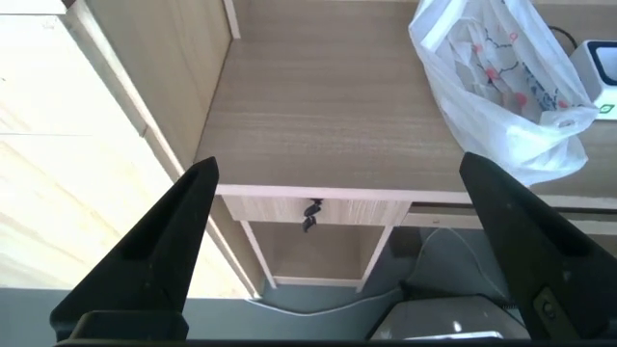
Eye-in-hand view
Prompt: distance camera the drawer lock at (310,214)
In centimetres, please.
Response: 46.9

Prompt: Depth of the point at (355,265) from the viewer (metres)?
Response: 0.975

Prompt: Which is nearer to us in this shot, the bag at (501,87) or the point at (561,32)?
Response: bag at (501,87)

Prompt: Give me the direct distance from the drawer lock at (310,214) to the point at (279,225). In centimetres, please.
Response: 57.6

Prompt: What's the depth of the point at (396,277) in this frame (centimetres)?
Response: 107.3

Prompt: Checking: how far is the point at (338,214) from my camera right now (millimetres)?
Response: 526

